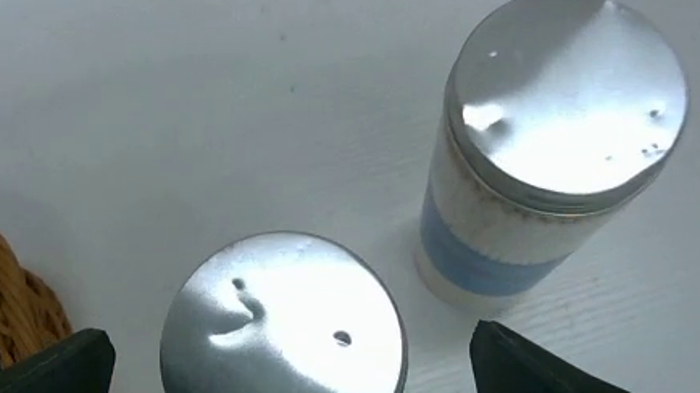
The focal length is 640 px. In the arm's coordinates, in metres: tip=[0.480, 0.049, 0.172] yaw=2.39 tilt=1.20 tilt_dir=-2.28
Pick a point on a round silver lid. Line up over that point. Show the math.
Round silver lid: pixel (284, 356)
Spot straight below the gripper: (289, 340)
Gap right in the image ≈ -0.001 m
Gap up in the image ≈ -0.004 m
Image right, in the arm's axes = (cos(yaw), sin(yaw)) = (cos(2.39), sin(2.39)) = (-0.731, 0.683)
Image up, in the arm's axes = (-sin(yaw), cos(yaw)) = (-0.683, -0.731)
Move = gap right · image right + gap up · image up = -0.001 · (-0.731, 0.683) + (-0.004) · (-0.683, -0.731) = (0.003, 0.002) m
Goal = tip + move = (0.480, 0.049) + (0.003, 0.002) = (0.483, 0.051) m
Distance to move = √(0.003² + 0.002²) = 0.004 m
Already lined up (within 0.02 m)? 0.004 < 0.02, so yes
